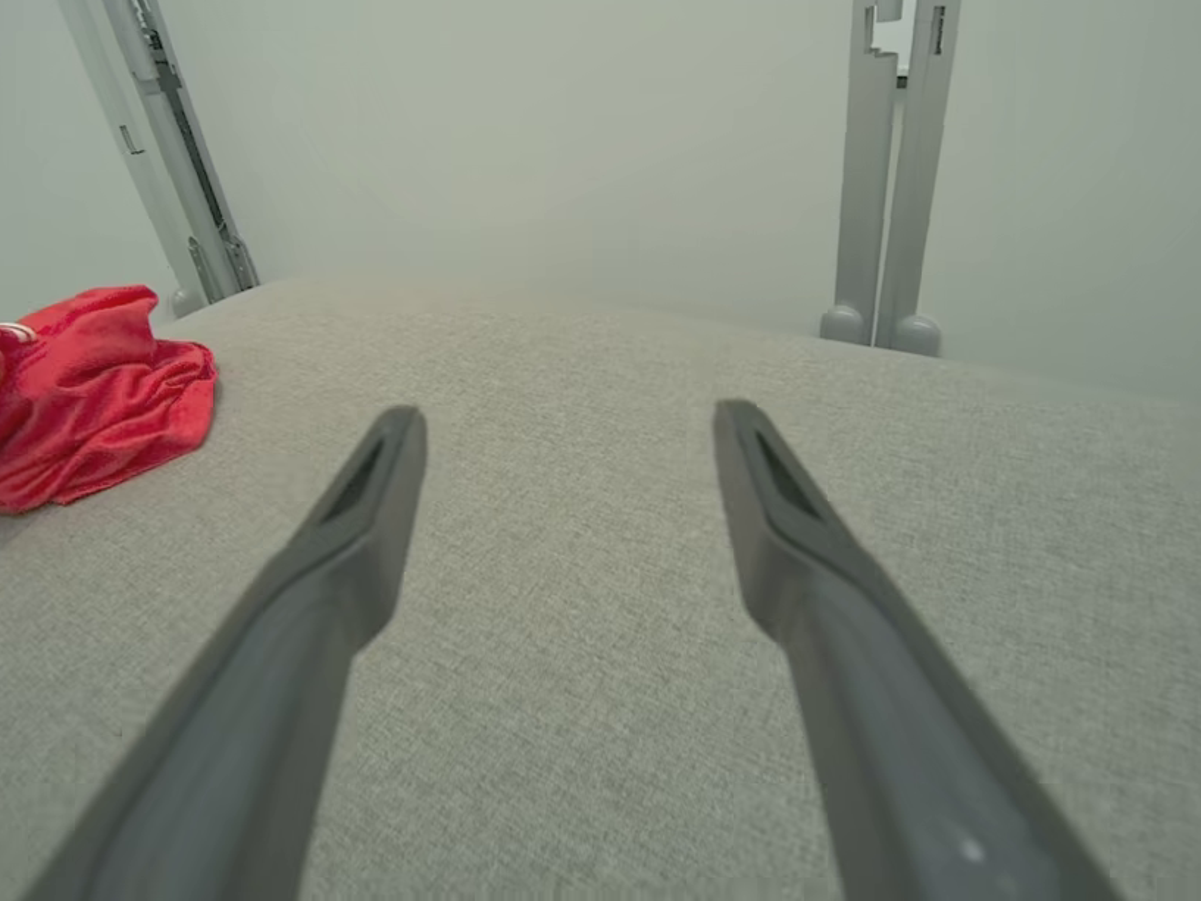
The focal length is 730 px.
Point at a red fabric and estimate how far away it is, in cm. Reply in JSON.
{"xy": [97, 410], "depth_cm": 37.1}
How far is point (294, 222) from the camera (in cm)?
112.7
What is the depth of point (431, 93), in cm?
85.8
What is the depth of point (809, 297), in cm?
72.0
